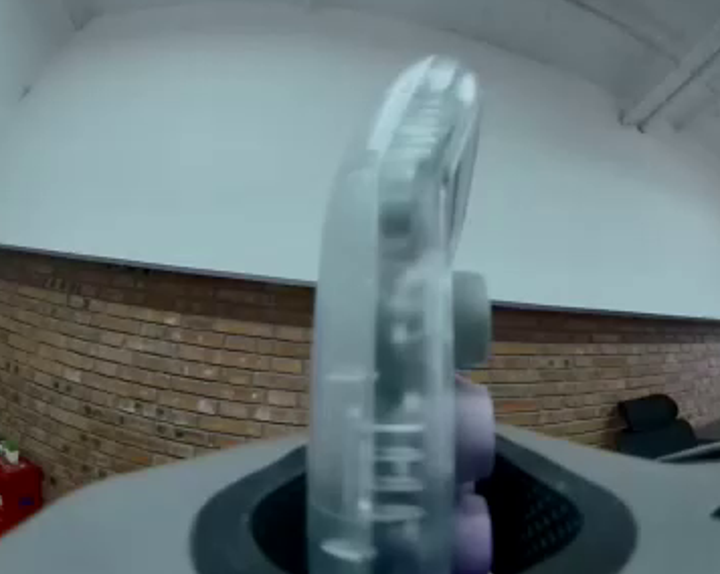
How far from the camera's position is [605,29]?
1.127 m

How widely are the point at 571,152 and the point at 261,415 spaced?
1.866m

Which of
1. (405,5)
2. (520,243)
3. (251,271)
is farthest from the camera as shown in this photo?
(405,5)

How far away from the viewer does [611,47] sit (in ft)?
3.987

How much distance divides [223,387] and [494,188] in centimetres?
130.3

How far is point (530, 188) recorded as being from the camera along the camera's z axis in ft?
3.880

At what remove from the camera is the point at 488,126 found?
1.257 m

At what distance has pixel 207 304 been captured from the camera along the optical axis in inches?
43.49

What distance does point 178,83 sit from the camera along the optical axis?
1.195 meters

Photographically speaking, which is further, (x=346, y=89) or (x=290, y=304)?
(x=346, y=89)

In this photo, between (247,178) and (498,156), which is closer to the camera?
(247,178)

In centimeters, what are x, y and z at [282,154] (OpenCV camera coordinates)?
(-31.0, -50.8, 112.4)

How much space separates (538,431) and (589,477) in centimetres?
131.0

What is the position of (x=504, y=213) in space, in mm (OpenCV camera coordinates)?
(586, -305, 1134)

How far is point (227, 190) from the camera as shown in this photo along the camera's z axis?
1070mm

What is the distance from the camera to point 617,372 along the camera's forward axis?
44.52 inches

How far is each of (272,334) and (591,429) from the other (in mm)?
1408

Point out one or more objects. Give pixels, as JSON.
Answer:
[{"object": "calculator", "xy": [405, 409]}]
